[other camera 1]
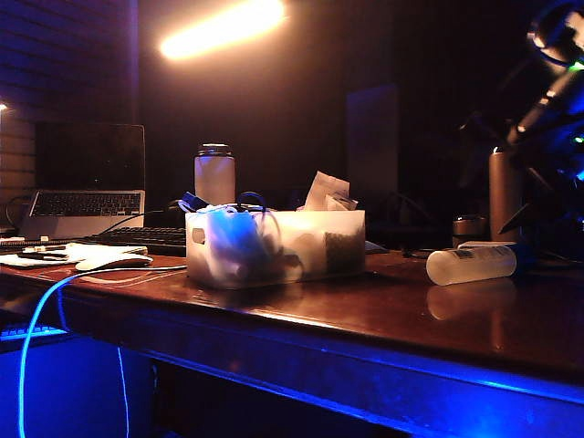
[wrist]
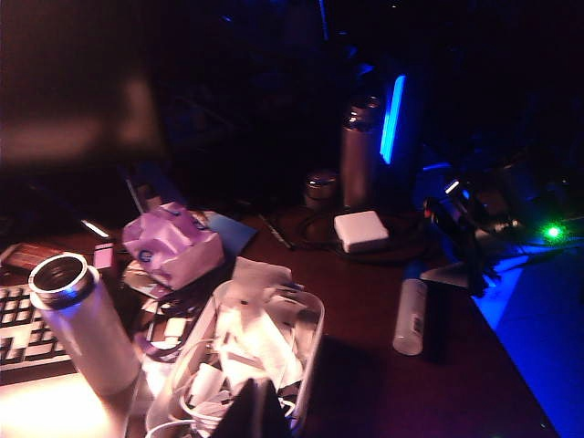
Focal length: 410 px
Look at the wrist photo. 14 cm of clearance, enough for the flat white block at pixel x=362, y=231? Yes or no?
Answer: yes
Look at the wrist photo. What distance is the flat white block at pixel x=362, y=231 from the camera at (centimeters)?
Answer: 73.4 cm
